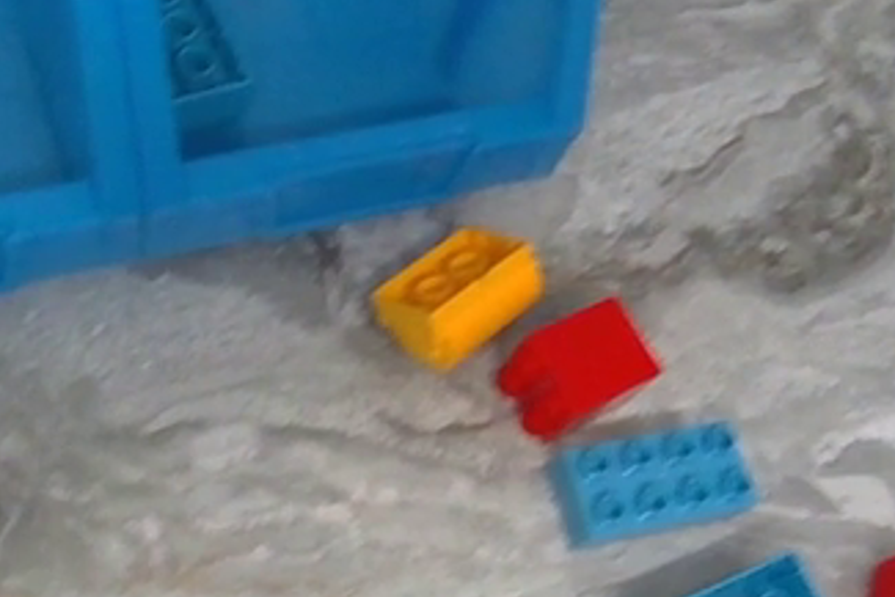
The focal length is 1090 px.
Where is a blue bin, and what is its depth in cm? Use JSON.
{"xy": [331, 166], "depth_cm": 34.2}
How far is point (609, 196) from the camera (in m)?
0.423
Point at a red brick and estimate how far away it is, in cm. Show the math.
Location: (576, 367)
Edges: (514, 404), (636, 329)
Apparent size = sqrt((636 - 514)^2 + (404 - 329)^2) = 143 px
True size: about 4.8 cm
Depth = focal length * true size / apparent size = 1090 * 4.8 / 143 = 36.6 cm
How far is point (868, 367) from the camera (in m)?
0.415
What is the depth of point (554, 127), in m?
0.360
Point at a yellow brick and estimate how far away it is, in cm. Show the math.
Location: (455, 292)
Edges: (394, 341), (532, 245)
Apparent size = sqrt((532 - 394)^2 + (341 - 245)^2) = 168 px
True size: about 5.6 cm
Depth = focal length * true size / apparent size = 1090 * 5.6 / 168 = 36.3 cm
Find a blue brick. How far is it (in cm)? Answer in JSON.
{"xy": [199, 42], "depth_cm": 39.2}
